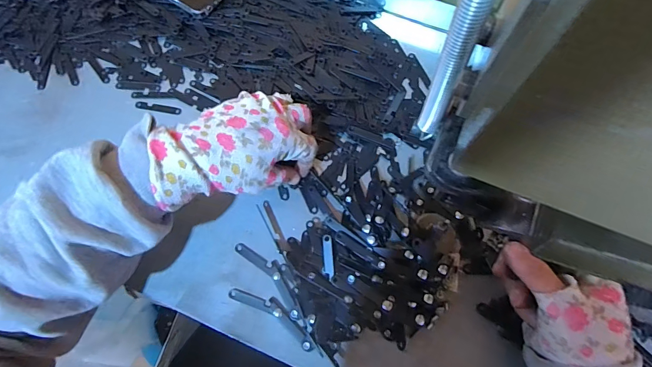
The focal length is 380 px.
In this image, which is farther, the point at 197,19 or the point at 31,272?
the point at 197,19

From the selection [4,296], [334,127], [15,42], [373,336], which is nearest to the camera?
[4,296]

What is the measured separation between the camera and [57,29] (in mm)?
448

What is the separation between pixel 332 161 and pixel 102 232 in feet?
0.702

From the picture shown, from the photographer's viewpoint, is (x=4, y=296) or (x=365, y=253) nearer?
(x=4, y=296)

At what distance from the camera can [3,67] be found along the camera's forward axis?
17.05 inches

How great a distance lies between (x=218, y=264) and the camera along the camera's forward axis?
0.358 meters

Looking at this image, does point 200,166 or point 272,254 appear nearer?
point 200,166

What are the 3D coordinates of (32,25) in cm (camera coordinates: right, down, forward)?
(-35.4, -19.0, 44.8)

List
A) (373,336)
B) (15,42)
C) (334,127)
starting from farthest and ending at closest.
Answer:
(15,42) > (334,127) > (373,336)

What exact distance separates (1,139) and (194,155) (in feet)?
0.909

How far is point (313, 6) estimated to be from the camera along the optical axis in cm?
44.5

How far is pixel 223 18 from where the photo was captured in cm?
43.9

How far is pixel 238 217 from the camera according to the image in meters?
0.371

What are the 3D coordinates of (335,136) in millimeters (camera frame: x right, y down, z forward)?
(11, -51, 401)

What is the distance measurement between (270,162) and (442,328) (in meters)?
0.214

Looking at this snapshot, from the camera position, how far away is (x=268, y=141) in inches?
11.85

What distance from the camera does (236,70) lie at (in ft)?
1.383

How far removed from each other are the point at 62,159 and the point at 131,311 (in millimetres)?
579

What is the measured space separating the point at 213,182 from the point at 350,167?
0.491 ft

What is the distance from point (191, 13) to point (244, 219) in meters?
0.253

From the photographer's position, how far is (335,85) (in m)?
0.406

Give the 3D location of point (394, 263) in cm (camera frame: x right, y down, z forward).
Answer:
(6.2, 7.1, 34.4)
